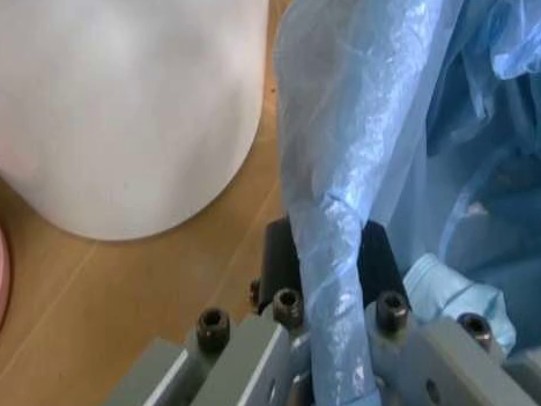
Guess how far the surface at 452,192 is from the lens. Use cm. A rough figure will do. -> The surface at 452,192 sits about 23 centimetres away.
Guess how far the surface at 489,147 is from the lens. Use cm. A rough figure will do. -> The surface at 489,147 sits about 21 centimetres away.
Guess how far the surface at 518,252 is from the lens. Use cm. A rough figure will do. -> The surface at 518,252 sits about 23 centimetres away.
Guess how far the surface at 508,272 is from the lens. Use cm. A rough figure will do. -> The surface at 508,272 sits about 23 centimetres away.
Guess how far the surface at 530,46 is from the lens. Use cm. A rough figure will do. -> The surface at 530,46 sits about 15 centimetres away.
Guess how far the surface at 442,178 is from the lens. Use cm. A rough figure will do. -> The surface at 442,178 sits about 23 centimetres away.
